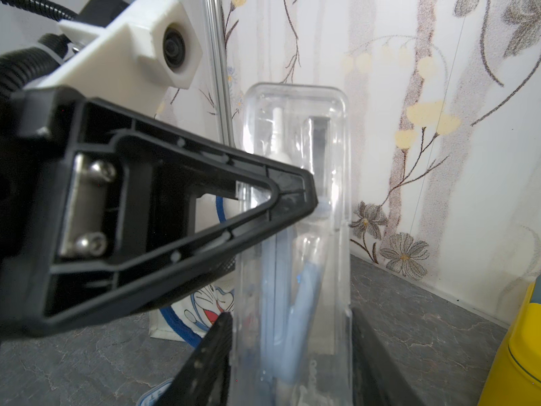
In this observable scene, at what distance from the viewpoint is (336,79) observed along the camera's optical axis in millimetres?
495

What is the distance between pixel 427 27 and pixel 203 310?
541 mm

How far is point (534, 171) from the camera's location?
1.022 feet

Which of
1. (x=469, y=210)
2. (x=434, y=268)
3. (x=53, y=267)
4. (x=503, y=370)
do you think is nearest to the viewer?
(x=53, y=267)

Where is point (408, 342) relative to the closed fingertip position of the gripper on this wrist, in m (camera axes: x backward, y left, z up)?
(-0.269, -0.221, -0.165)

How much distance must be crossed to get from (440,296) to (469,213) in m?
0.168

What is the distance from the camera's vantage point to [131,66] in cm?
11.6

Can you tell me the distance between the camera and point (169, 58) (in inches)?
4.67

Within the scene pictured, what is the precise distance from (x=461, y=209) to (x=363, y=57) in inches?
12.99

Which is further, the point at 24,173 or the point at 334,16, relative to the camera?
the point at 334,16

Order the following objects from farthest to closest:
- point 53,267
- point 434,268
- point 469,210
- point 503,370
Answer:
point 434,268 > point 469,210 > point 503,370 > point 53,267

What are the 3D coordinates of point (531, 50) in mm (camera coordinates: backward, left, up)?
(-284, -361, 197)

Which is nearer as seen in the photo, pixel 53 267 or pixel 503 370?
pixel 53 267

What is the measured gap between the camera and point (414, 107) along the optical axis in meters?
0.404

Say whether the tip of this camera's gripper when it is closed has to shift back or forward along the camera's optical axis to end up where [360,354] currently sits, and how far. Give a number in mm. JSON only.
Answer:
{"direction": "back", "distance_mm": 18}

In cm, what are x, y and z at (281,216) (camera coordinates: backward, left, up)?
(-8.2, -0.5, -0.4)

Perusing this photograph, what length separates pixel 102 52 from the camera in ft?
0.343

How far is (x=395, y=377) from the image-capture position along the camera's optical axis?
0.061 metres

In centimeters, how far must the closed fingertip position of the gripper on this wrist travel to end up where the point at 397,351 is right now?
36.6

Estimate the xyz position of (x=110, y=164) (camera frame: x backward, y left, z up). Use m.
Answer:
(-0.080, 0.053, 0.012)

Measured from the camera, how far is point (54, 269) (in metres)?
0.068

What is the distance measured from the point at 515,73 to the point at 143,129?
47.8 centimetres

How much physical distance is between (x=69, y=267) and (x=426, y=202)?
0.514 m

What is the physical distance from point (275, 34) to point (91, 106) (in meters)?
0.622

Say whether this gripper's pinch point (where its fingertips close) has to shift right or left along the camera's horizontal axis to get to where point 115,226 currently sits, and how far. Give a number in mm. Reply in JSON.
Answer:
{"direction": "left", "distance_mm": 59}

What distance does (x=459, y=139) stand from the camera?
36.7 cm
